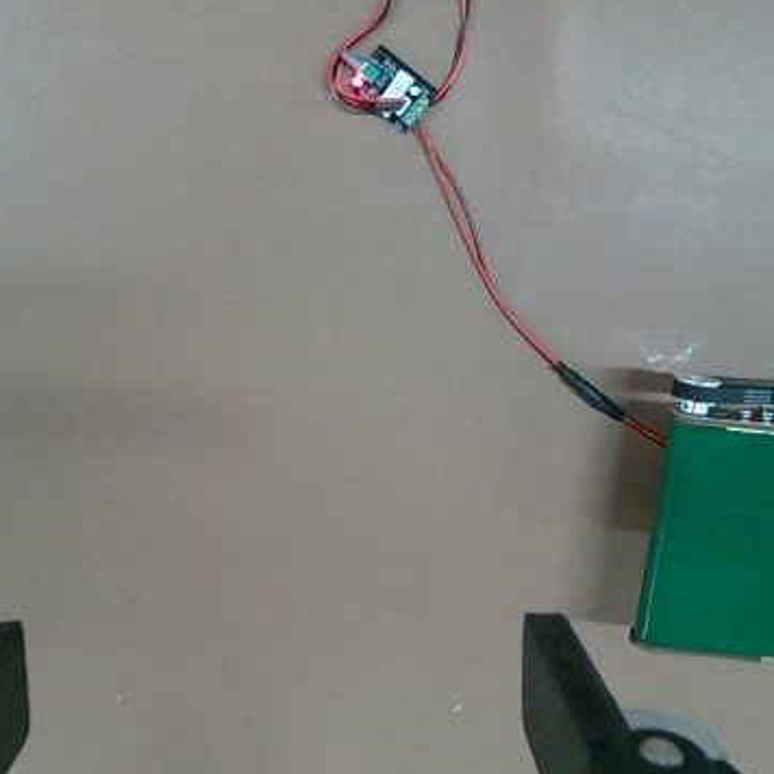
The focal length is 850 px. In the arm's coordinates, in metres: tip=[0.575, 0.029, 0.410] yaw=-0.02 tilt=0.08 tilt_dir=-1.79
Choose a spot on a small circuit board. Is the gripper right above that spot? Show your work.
Small circuit board: pixel (385, 79)
Spot straight below the gripper: (328, 305)
Offset right in the picture ≈ 0.041 m
Offset up in the picture ≈ 0.148 m
Picture right, in the arm's axes = (cos(yaw), sin(yaw)) = (cos(-0.02), sin(-0.02)) = (1.000, -0.020)
Picture up, in the arm's axes = (-sin(yaw), cos(yaw)) = (0.020, 1.000)
Move = offset right · picture right + offset up · picture up = 0.041 · (1.000, -0.020) + 0.148 · (0.020, 1.000) = (0.044, 0.147) m
Target = tip + move = (0.575, 0.029) + (0.044, 0.147) = (0.619, 0.176) m
Length of the move = √(0.044² + 0.147²) = 0.153 m
Lined up (within 0.02 m)? 0.153 ≥ 0.02, so no
